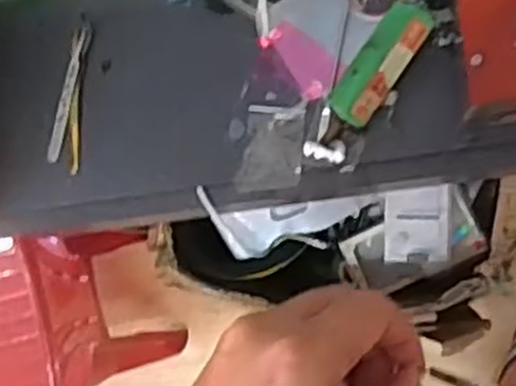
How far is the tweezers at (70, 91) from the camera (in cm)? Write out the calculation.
Edges: (84, 21), (69, 174)
True size across the view: about 12.9 cm
Apparent size = sqrt((84 - 69)^2 + (174 - 21)^2) = 154 px
Focal length: about 800 px
Depth = focal length * true size / apparent size = 800 * 12.9 / 154 = 67.0 cm
